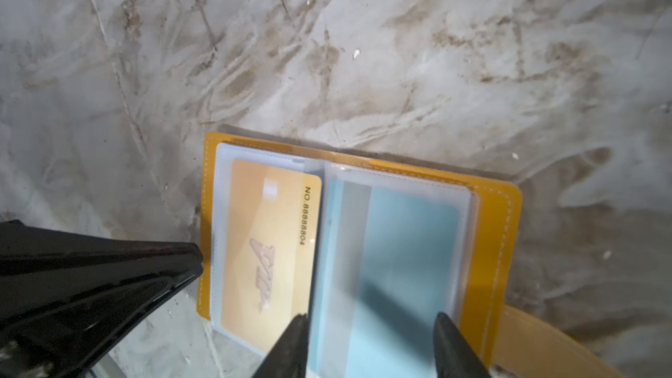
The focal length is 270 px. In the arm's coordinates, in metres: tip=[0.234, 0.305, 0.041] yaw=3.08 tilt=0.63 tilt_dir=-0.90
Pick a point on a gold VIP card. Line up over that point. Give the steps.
Gold VIP card: pixel (267, 254)
Where the gripper would land: (384, 308)
Offset right in the image ~ -0.057 m
Offset up in the image ~ 0.016 m
Image right, in the arm's axes = (cos(yaw), sin(yaw)) = (cos(3.08), sin(3.08)) = (-0.998, 0.062)
Image up, in the arm's axes = (-sin(yaw), cos(yaw)) = (-0.062, -0.998)
Move = offset right * image right + offset up * image up = -0.057 * (-0.998, 0.062) + 0.016 * (-0.062, -0.998) = (0.056, -0.020) m
Target = tip + move = (0.234, 0.305) + (0.056, -0.020) = (0.290, 0.285) m
Distance to move = sqrt(0.056**2 + (-0.020)**2) = 0.059 m
Already lined up (within 0.02 m)? 0.059 >= 0.02, so no
